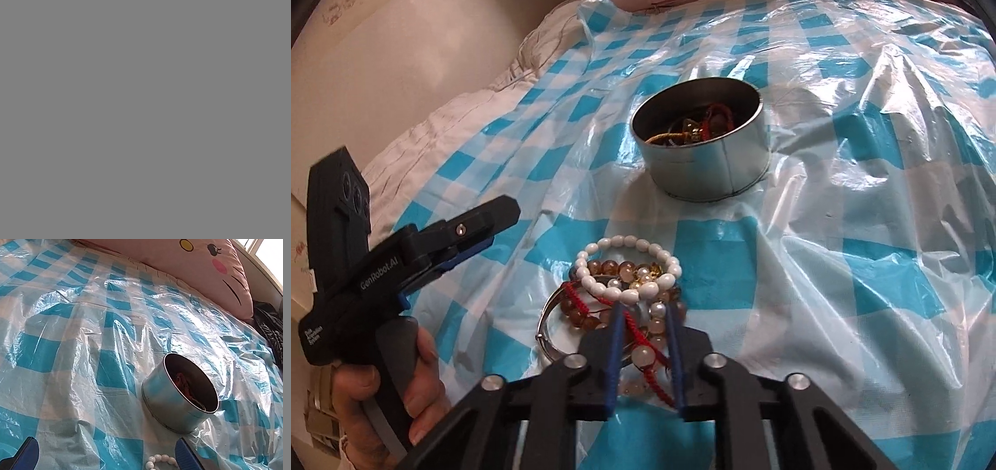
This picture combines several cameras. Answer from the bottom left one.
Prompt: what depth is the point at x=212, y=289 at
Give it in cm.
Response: 87.0

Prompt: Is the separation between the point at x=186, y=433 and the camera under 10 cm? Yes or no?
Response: no

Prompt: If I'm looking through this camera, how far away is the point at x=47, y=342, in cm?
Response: 21.7

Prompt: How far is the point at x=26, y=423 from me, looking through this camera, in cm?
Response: 13.3

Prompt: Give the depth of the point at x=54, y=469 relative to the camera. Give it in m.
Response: 0.110

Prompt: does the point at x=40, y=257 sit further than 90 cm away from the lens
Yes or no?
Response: no

